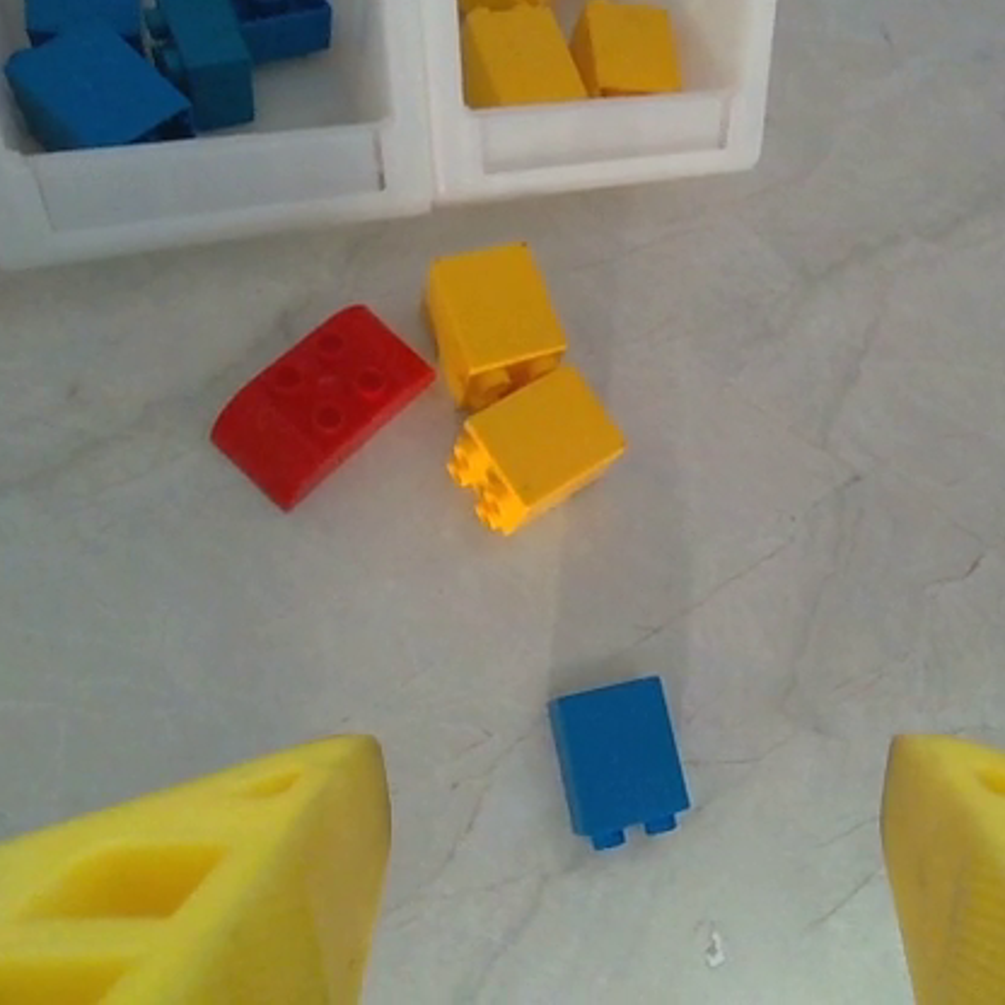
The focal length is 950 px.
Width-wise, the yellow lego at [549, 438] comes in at 3.3 centimeters.
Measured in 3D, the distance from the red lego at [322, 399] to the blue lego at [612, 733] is 12.7 centimeters.
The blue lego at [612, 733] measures 3.3 centimeters across.
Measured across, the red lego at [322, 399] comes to 3.4 centimeters.
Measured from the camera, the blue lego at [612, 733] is 27.0 centimeters away.
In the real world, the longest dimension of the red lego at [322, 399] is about 5.9 centimeters.
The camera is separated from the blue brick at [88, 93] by 26.9 centimeters.
